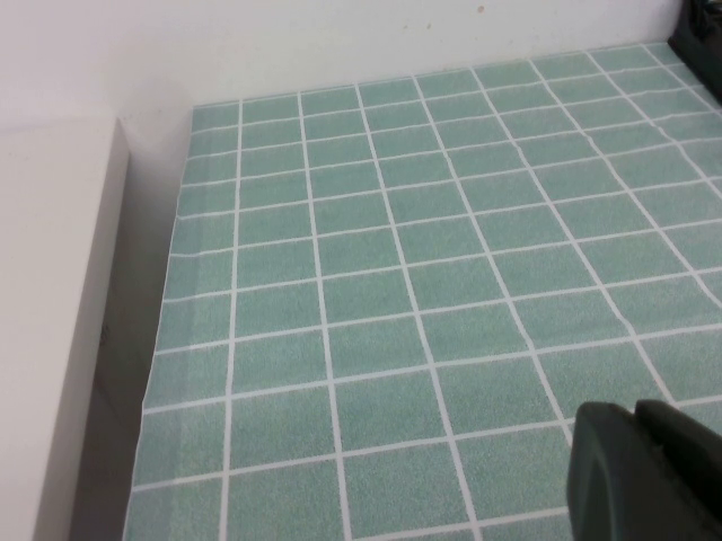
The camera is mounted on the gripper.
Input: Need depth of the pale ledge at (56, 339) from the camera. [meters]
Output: 0.36
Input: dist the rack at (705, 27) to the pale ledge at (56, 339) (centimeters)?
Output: 52
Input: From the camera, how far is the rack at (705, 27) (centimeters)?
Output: 54
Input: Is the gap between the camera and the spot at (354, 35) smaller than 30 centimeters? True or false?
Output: false
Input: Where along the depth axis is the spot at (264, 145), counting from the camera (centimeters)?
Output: 53
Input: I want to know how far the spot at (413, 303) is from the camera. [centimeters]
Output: 37
